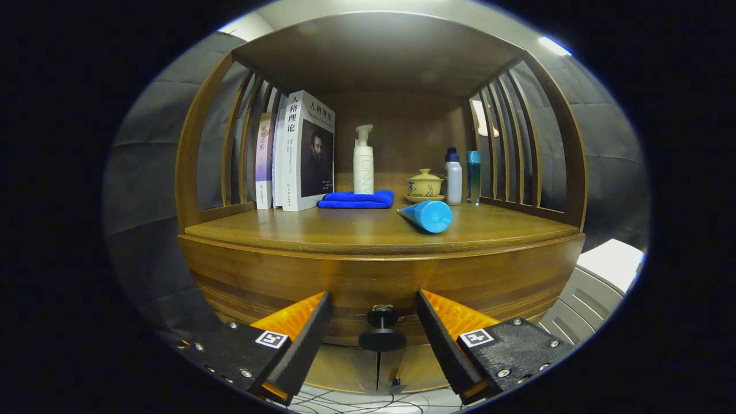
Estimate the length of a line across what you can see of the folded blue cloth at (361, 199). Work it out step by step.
Real size ~ 13.4 cm
Opposite edges: (322, 199), (393, 199)
Size in pixels = 393 - 322 = 71 px
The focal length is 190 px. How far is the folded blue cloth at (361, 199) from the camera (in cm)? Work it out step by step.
Distance = focal length * real size / size in pixels = 190 * 13.4 / 71 = 35.9 cm
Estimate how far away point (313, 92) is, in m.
0.41
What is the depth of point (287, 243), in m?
0.15
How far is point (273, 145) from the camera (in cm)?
32.2
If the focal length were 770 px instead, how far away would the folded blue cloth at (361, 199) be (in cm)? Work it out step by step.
Distance = focal length * real size / size in pixels = 770 * 13.4 / 71 = 145.3 cm
